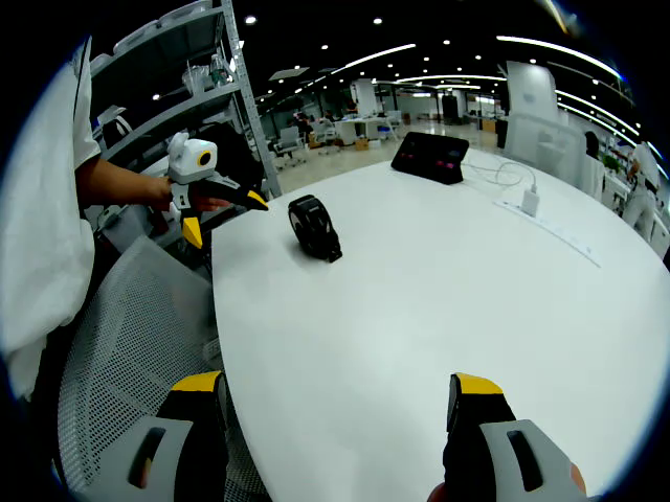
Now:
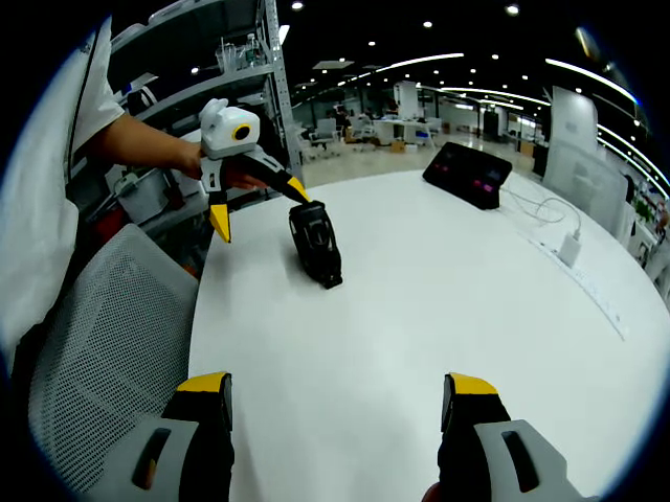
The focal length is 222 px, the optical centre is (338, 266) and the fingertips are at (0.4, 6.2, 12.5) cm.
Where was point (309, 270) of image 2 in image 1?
[312, 251]
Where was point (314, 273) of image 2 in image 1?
[317, 253]
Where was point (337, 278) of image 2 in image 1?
[338, 252]
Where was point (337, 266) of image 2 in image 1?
[336, 243]
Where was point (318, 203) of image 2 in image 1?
[310, 196]
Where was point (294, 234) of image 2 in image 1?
[295, 224]
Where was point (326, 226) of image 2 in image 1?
[323, 211]
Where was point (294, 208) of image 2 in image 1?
[292, 202]
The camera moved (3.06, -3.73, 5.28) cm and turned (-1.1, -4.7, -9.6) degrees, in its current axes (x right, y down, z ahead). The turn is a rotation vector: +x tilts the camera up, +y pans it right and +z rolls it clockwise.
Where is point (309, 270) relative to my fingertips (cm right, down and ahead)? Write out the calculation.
In image 1: (312, 251)
Lens distortion: small
With the camera's turn undone = (312, 251) rotated by (1.1, 4.7, 9.6) degrees = (333, 244)
Shift in y = 244 - 270 = -26 px
Pixels from centre = 244 - 266 = -22 px
Depth = (focal length · move down - pixels from centre · move ahead) / shift = (222 · (-3.73) - (-22) · 5.28) / (-26) = (-828.06 - (-116.16)) / (-26) = -711.9 / (-26) = 27.4 cm
Right of the camera = (x - centre x) · depth / focal length = (309 - 338) · 27.4 / 222 = -3.6 cm
Down from the camera = (y - centre y) · depth / focal length = (270 - 266) · 27.4 / 222 = 0.5 cm
From the fingertips = (right, down, depth) - fingertips = (-3.6, 0.5, 27.4) - (0.4, 6.2, 12.5) = (-4.0, -5.7, 14.9) cm
Between the fingers? no
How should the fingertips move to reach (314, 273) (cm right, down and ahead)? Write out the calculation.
In image 1: (317, 253)
Lens distortion: small
With the camera's turn undone = (317, 253) rotated by (1.1, 4.7, 9.6) degrees = (338, 247)
Shift in y = 247 - 273 = -26 px
Pixels from centre = 247 - 266 = -19 px
Depth = (focal length · move down - pixels from centre · move ahead) / shift = (222 · (-3.73) - (-19) · 5.28) / (-26) = (-828.06 - (-100.32)) / (-26) = -727.74 / (-26) = 28.0 cm
Right of the camera = (x - centre x) · depth / focal length = (314 - 338) · 28.0 / 222 = -3.0 cm
Down from the camera = (y - centre y) · depth / focal length = (273 - 266) · 28.0 / 222 = 0.9 cm
From the fingertips = (right, down, depth) - fingertips = (-3.0, 0.9, 28.0) - (0.4, 6.2, 12.5) = (-3.4, -5.3, 15.5) cm
Between the fingers? no
